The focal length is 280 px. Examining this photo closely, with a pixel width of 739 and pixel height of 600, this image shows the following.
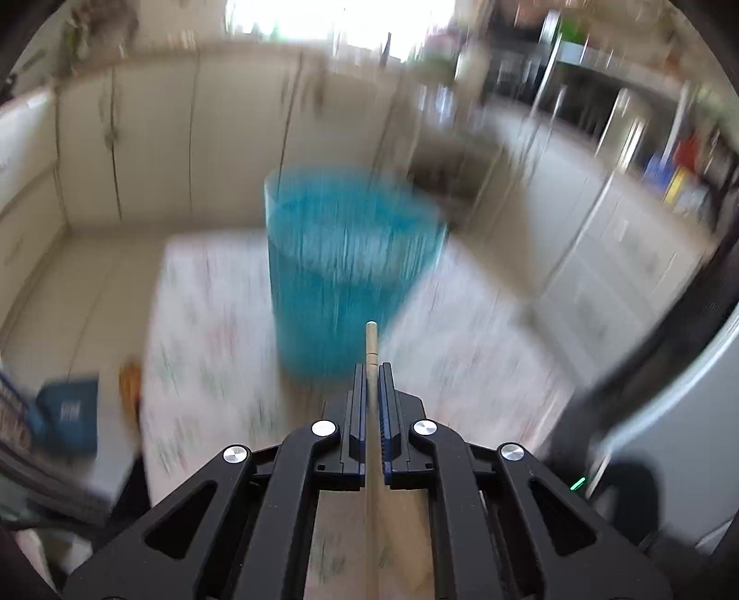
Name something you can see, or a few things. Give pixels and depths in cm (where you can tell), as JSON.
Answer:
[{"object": "teal cut-out basket", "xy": [347, 273], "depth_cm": 18.1}, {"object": "blue box", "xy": [65, 416]}]

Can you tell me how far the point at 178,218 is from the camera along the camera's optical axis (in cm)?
98.6

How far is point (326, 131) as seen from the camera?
0.923 meters

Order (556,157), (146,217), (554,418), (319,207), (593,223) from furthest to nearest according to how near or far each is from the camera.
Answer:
(146,217) → (556,157) → (593,223) → (554,418) → (319,207)

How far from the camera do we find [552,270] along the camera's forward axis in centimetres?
73.3

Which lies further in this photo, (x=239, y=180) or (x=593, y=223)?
(x=239, y=180)

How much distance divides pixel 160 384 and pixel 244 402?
0.284 ft

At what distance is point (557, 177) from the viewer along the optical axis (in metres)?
0.675

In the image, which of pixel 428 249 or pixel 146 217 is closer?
pixel 428 249

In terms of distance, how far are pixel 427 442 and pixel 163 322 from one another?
30.3cm

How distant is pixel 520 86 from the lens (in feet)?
2.837

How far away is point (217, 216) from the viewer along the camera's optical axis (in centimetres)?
104.4

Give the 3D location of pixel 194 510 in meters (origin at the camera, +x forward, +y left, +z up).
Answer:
(0.045, 0.042, -0.051)

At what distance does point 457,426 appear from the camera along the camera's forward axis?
0.266 meters

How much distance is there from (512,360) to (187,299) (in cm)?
42.9

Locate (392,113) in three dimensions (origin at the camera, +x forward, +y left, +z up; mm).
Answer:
(921, -96, 717)

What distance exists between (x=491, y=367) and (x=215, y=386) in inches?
12.72

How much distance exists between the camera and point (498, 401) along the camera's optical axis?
299mm
